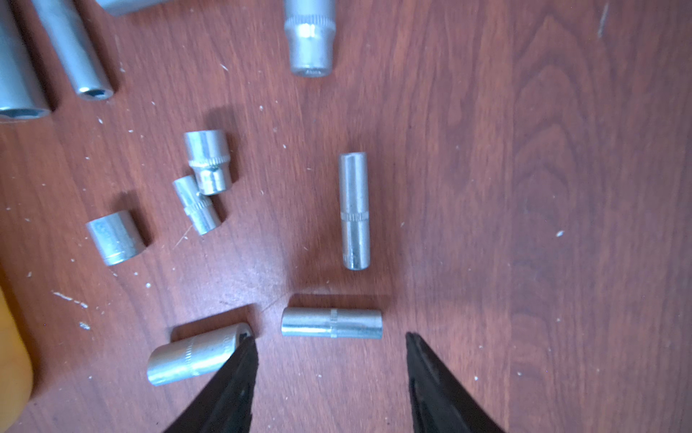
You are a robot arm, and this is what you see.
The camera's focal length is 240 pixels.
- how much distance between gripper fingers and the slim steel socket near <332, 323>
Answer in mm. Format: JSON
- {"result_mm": 15}
